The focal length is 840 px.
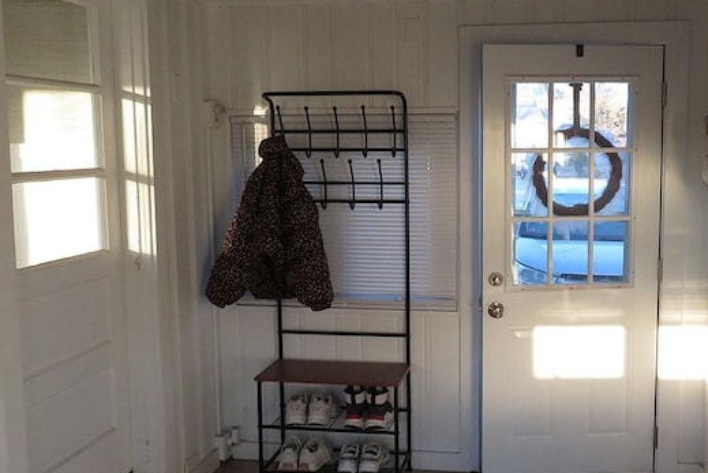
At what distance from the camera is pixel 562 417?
3762 mm

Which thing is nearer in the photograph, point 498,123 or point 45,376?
point 45,376

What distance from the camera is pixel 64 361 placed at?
308cm

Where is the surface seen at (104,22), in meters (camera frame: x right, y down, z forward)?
(-0.99, -0.85, 3.32)

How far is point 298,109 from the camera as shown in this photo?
12.8 ft

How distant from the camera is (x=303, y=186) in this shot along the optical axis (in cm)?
372

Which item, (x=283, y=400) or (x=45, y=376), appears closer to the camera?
(x=45, y=376)

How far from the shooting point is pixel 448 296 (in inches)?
152

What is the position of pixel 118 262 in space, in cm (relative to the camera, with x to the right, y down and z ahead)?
(-96, 11, 343)

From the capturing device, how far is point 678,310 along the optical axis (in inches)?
145

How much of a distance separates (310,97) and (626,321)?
1753mm

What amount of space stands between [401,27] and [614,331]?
1660 millimetres

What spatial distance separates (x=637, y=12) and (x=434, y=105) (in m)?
0.96

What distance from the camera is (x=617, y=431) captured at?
3760 millimetres

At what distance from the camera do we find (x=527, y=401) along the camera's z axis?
12.3 ft

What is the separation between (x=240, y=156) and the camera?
3.99 meters

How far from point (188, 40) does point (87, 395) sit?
160 cm

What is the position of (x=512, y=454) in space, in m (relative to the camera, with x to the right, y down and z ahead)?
(0.72, 0.99, 3.78)

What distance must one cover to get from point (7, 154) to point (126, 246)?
93 centimetres

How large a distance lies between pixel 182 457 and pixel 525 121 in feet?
6.90
